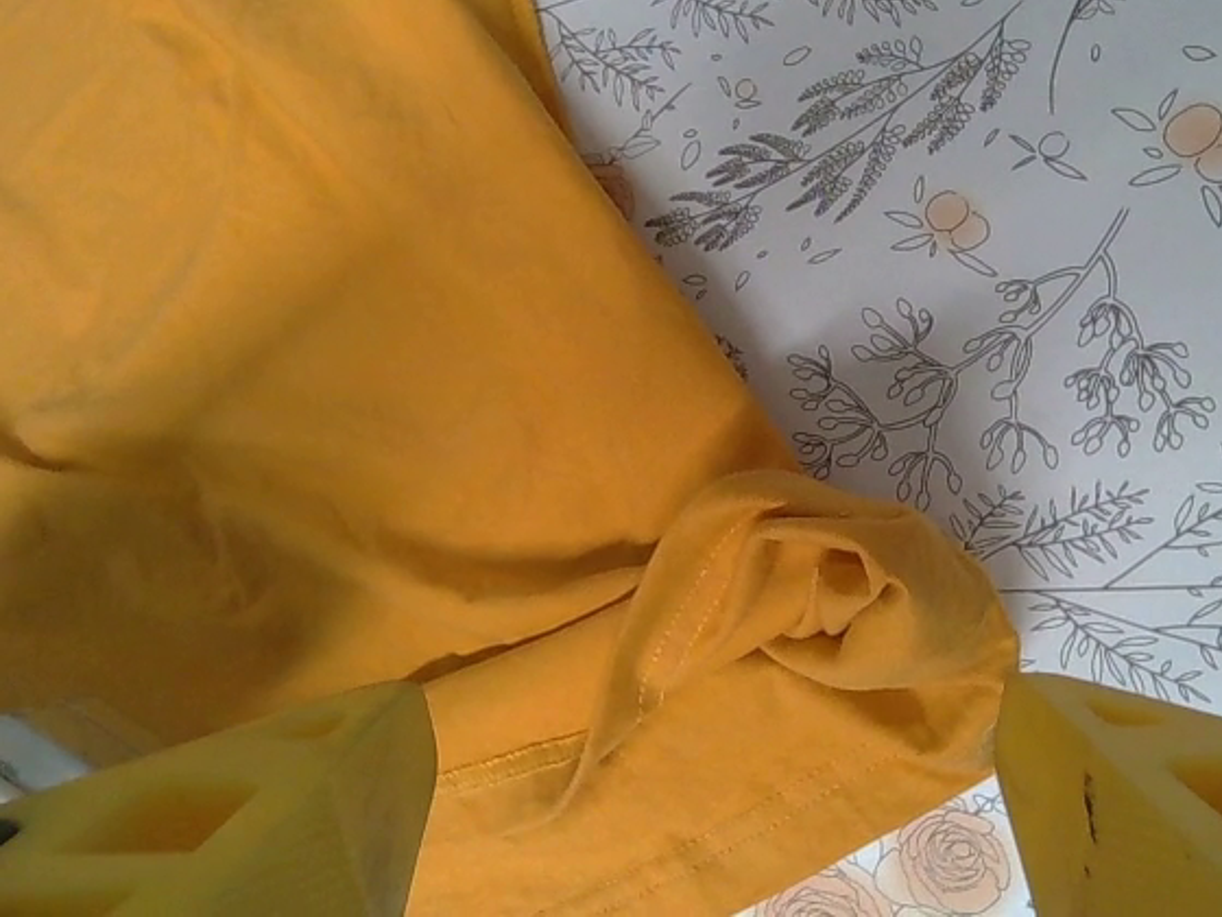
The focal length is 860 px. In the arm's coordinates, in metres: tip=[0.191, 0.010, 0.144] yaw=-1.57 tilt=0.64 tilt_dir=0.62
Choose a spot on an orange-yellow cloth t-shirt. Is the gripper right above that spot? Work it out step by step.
Orange-yellow cloth t-shirt: at (365, 409)
Spot straight below the gripper: (880, 594)
Offset right in the image ≈ -0.173 m
Offset up in the image ≈ 0.044 m
Image right, in the arm's axes = (cos(yaw), sin(yaw)) = (cos(-1.57), sin(-1.57)) = (0.001, -1.000)
Image up, in the arm's axes = (-sin(yaw), cos(yaw)) = (1.000, 0.001)
Move = offset right · image right + offset up · image up = -0.173 · (0.001, -1.000) + 0.044 · (1.000, 0.001) = (0.044, 0.173) m
Goal = tip + move = (0.191, 0.010) + (0.044, 0.173) = (0.235, 0.183) m
Distance to move = √(0.044² + 0.173²) = 0.179 m
Lined up (within 0.02 m)? 0.179 ≥ 0.02, so no
